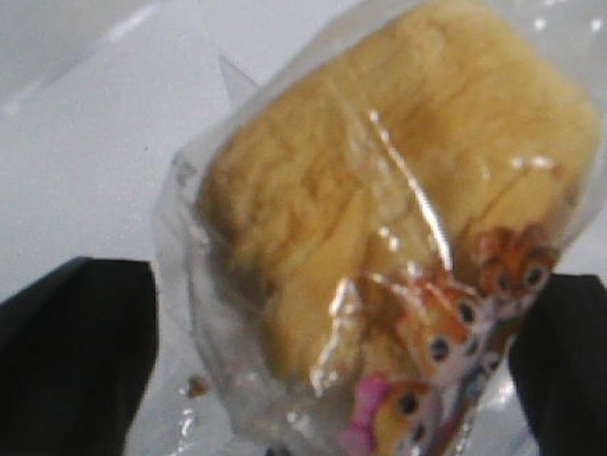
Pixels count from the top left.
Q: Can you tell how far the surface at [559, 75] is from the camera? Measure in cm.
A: 10.9cm
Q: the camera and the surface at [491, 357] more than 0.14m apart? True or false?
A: false
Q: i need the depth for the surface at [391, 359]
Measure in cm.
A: 8.9cm
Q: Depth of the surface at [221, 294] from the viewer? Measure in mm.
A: 106mm
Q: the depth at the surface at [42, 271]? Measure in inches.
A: 12.4in
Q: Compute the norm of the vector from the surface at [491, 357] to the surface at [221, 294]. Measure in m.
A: 0.041m
